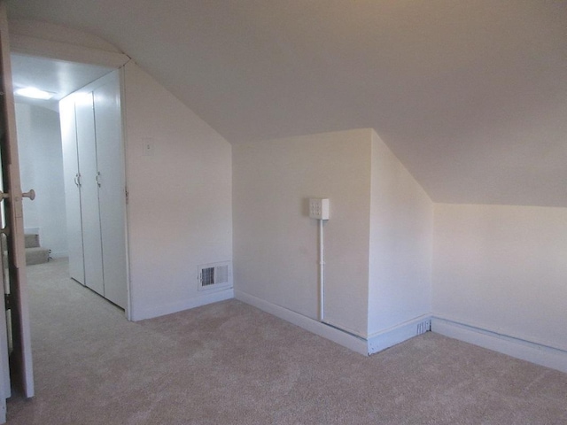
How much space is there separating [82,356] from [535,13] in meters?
2.83

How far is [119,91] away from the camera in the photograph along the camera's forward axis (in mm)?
2740

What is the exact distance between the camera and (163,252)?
9.77 feet

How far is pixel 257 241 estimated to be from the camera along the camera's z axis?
312cm

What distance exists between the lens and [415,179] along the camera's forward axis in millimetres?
2467

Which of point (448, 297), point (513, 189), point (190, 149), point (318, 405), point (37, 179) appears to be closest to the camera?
point (318, 405)

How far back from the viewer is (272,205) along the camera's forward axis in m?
2.95

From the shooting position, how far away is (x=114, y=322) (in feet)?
9.20

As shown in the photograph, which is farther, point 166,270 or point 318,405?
point 166,270

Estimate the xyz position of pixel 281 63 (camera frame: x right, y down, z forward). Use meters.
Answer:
(-0.01, -0.82, 1.97)

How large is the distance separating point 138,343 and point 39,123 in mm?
4376

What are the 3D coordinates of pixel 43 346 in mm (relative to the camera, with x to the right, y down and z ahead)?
(-1600, 896, 2408)

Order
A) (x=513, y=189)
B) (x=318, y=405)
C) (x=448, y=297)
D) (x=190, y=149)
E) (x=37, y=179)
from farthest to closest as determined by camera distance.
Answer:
(x=37, y=179), (x=190, y=149), (x=448, y=297), (x=513, y=189), (x=318, y=405)

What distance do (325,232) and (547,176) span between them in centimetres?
129

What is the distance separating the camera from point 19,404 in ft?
5.82

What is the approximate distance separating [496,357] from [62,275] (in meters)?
4.42

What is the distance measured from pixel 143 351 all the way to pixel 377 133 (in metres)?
2.03

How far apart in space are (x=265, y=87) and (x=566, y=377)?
241 cm

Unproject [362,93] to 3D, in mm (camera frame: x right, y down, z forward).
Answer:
(418, -629, 1903)

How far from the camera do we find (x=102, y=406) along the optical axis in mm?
1762

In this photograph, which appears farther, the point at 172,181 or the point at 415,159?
the point at 172,181

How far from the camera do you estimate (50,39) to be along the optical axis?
7.95 feet

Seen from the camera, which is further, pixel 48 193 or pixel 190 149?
pixel 48 193
